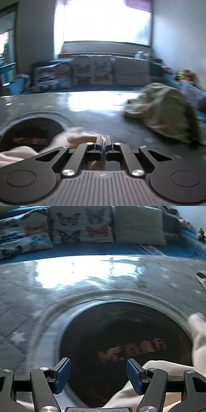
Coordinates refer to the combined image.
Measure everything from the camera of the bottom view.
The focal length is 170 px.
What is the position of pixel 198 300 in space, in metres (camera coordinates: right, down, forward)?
(0.244, -0.026, 0.384)

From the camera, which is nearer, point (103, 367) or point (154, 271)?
point (103, 367)

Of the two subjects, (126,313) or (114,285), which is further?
(114,285)

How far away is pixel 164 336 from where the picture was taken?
0.283m

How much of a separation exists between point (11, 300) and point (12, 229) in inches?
55.03

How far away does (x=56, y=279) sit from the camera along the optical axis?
0.382 meters

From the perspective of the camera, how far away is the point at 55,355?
0.231 meters

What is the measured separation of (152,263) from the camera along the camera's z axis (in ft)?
1.676

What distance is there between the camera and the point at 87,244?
5.103 feet

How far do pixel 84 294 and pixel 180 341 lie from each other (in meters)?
0.208

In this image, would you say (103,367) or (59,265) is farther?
(59,265)

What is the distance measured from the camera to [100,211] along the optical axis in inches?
59.92

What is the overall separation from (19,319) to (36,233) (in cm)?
142.4

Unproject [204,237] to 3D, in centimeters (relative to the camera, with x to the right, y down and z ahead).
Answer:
(120.6, -86.8, 163.3)

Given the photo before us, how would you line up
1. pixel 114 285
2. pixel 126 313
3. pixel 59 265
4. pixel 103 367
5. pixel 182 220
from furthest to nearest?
pixel 182 220, pixel 59 265, pixel 114 285, pixel 126 313, pixel 103 367

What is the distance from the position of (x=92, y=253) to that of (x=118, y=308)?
117.6 centimetres

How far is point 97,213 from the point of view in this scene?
1.518 m

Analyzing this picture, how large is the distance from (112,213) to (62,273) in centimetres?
153.3

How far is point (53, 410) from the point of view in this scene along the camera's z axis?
57 mm

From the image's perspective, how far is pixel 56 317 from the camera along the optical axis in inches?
11.35

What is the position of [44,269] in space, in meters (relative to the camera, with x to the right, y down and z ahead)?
(-0.149, -0.104, 0.414)

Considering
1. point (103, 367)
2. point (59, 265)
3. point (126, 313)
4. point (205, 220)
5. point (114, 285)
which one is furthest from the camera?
point (205, 220)

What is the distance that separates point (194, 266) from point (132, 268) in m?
0.279
